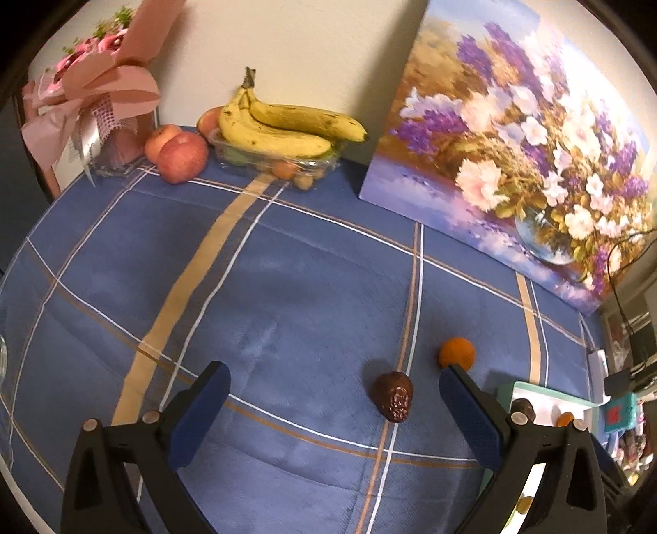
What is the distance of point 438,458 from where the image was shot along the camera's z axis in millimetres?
185

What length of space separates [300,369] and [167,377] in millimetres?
120

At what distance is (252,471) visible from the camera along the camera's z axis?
15.4 centimetres

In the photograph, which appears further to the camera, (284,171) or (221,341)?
(284,171)

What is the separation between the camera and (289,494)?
0.490ft

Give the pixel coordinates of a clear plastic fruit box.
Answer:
[279,162]

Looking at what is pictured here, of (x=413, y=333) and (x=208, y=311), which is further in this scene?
(x=413, y=333)

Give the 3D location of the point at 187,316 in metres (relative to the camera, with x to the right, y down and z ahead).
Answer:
(-0.134, 0.026, 0.205)

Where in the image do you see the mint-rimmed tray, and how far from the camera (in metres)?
(534,388), 0.213 metres

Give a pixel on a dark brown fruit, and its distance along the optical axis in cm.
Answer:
(393, 395), 18.7 cm

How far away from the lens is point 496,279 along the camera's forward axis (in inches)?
12.49

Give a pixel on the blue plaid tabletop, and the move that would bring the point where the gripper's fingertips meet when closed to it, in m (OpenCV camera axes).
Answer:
(287, 267), offset (-0.046, -0.056, 0.123)

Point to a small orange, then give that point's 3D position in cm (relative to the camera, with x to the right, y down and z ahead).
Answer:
[456, 353], at (11.8, 6.2, 21.5)

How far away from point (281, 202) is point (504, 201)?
1.008 feet

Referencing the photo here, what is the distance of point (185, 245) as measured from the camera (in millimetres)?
241

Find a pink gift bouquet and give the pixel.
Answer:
[98,90]

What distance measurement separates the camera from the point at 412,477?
0.566 feet

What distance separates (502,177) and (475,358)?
23.8cm

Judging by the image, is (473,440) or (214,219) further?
(214,219)

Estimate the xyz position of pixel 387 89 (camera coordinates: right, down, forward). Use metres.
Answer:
(0.080, -0.286, 0.273)

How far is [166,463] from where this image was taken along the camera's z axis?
43mm

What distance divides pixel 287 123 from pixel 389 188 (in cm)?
16.5

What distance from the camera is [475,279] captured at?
1.003 ft
